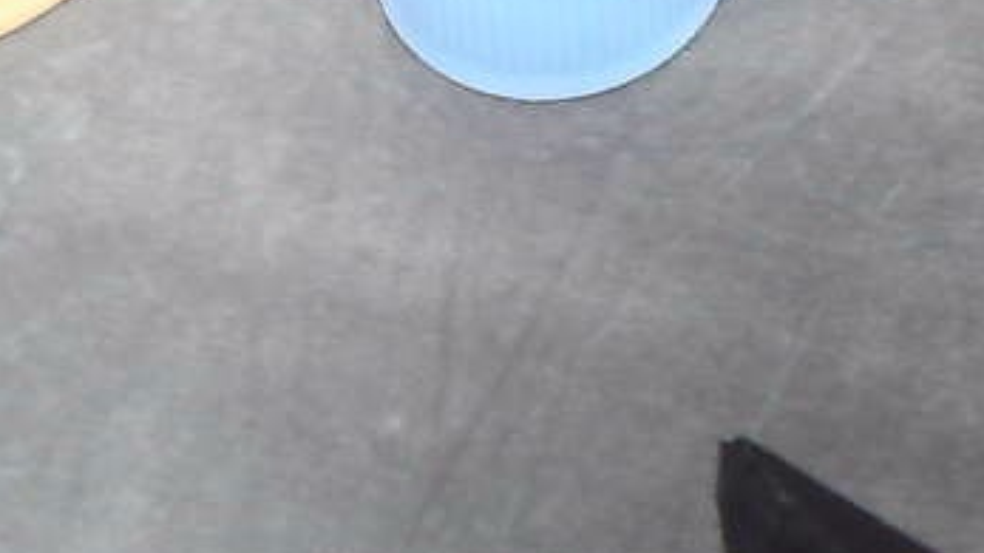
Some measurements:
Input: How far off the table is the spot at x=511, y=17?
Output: 30 mm.
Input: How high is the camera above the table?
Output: 261 mm.
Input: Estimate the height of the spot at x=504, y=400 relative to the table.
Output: 0 mm.
